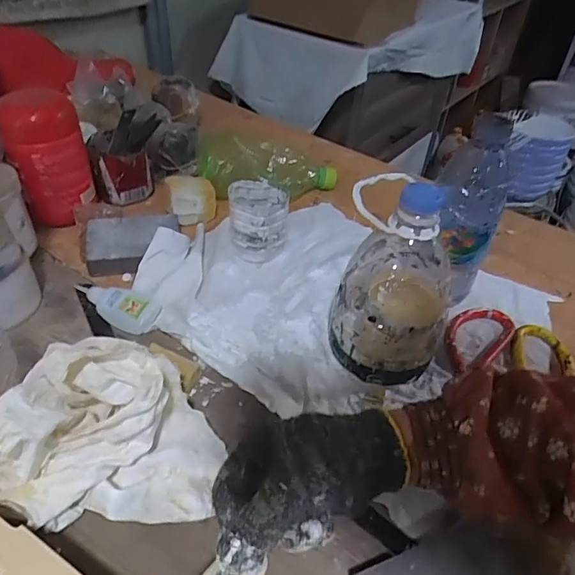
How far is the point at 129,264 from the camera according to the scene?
52.0cm

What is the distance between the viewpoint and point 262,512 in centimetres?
27.5

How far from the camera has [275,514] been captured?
275 mm

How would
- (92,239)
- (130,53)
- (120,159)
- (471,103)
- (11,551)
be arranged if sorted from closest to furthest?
(11,551) → (92,239) → (120,159) → (130,53) → (471,103)

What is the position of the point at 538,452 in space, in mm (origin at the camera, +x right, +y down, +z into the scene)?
(152, 100, 293)

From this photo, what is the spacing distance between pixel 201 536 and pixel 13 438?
0.139 meters

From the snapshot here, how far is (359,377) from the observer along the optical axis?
1.438ft

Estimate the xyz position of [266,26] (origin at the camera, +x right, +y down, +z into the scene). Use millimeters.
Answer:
(-55, -691, 1279)

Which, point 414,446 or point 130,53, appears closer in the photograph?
point 414,446

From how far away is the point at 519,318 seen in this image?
19.97 inches

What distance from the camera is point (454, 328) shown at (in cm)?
48.5

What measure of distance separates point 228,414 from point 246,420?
1.8 centimetres

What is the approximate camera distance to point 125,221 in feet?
1.842

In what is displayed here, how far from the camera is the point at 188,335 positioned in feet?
1.494

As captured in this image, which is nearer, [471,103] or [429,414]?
[429,414]

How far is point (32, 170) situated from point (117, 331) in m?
0.215

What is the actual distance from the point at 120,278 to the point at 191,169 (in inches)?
8.45

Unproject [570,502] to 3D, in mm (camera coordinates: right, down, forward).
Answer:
(166, 126, 284)

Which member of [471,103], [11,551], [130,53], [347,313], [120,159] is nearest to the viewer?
[11,551]

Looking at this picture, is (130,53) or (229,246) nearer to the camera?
(229,246)

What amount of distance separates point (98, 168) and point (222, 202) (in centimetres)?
15.6

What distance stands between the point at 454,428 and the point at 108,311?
331 mm

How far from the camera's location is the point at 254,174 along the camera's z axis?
62.5 cm
